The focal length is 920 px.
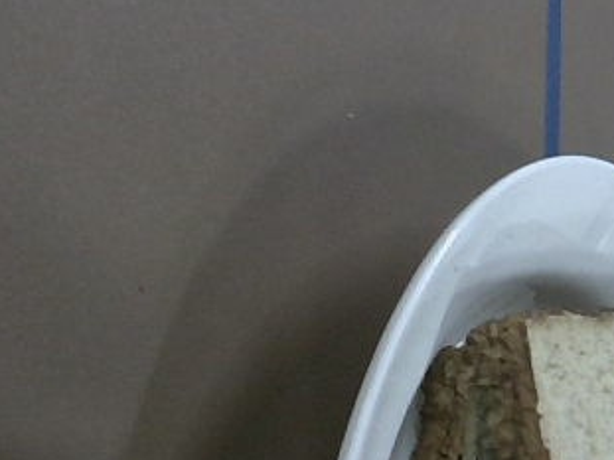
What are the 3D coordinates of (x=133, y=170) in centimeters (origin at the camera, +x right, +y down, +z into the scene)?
(-3.4, -1.2, 18.2)

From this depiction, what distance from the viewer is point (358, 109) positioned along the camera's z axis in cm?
23.5

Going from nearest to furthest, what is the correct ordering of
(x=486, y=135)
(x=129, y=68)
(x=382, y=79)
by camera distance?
(x=129, y=68) < (x=382, y=79) < (x=486, y=135)

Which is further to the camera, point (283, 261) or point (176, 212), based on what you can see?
point (283, 261)

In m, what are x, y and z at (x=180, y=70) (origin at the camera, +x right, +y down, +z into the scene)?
(-0.026, -0.034, 0.192)

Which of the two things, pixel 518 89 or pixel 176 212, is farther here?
pixel 518 89

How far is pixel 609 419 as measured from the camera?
22.3 cm

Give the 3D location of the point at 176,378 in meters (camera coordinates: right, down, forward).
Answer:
(-0.026, 0.030, 0.187)

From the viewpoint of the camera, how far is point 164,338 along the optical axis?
0.607ft

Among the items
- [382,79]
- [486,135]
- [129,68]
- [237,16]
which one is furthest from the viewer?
[486,135]

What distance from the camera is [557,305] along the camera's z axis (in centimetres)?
26.8

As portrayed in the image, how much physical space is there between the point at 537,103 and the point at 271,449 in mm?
161

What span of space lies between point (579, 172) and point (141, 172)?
0.391ft

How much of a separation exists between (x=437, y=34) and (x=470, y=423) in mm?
113

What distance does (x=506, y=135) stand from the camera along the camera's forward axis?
28.9 centimetres

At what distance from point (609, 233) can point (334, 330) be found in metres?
0.094

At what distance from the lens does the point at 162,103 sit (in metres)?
0.188

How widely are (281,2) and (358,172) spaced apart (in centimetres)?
4.7

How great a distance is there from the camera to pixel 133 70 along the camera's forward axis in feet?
0.601

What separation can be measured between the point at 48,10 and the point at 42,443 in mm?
78

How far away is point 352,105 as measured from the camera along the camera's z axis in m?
0.233

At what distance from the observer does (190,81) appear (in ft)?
0.638

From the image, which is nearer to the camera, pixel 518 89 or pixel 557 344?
pixel 557 344
